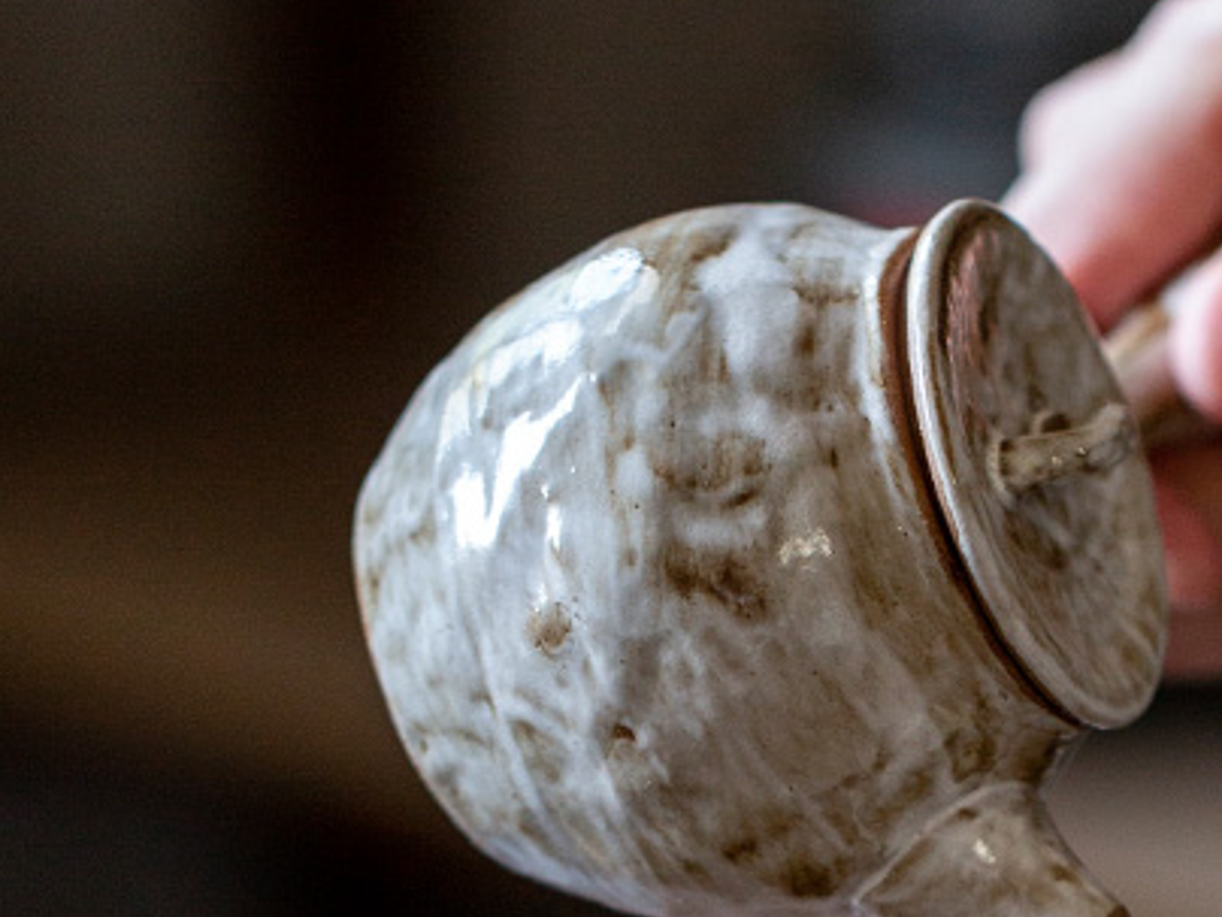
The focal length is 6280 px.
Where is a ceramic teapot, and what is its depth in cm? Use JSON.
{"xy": [772, 576], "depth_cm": 68.9}
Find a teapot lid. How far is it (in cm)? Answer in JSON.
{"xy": [1042, 525], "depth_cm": 71.7}
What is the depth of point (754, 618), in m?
0.689
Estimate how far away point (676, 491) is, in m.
0.690
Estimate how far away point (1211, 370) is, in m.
0.843
